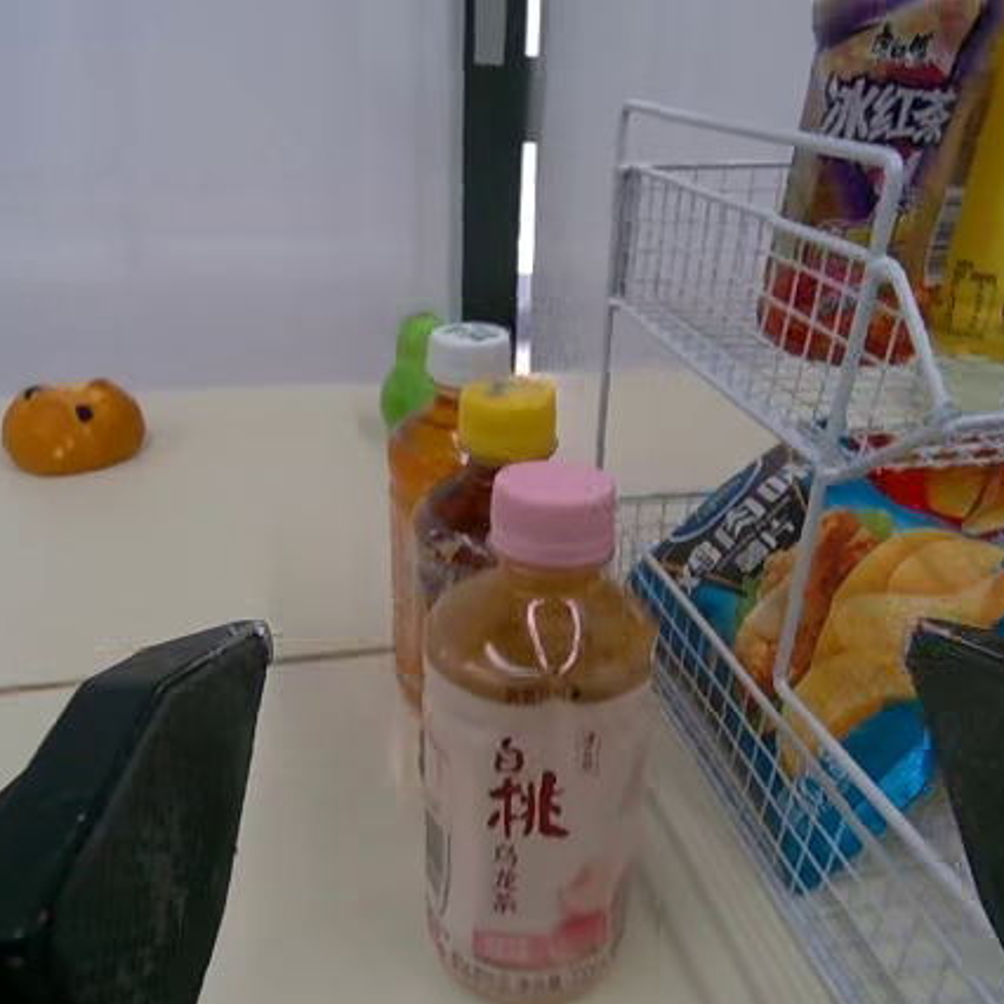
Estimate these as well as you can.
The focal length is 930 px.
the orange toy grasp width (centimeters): 6
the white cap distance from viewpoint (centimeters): 32
